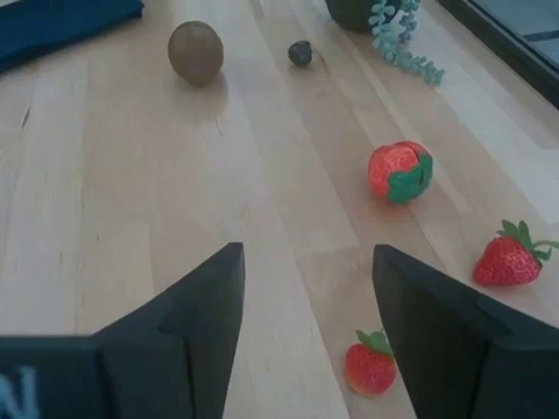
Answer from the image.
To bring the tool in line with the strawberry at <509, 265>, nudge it right.
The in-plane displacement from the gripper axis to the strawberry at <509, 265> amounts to 132 mm right and 55 mm down.
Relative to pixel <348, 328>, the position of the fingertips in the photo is higher.
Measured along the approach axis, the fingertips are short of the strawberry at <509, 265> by 105 mm.
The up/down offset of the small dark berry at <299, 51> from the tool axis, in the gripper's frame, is 71 mm up.
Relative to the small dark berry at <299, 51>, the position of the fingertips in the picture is lower.
